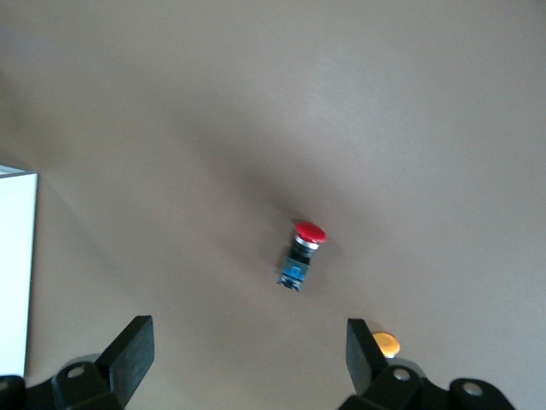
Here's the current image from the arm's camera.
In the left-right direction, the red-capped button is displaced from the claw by 54 millimetres to the right.
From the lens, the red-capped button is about 388 millimetres away.
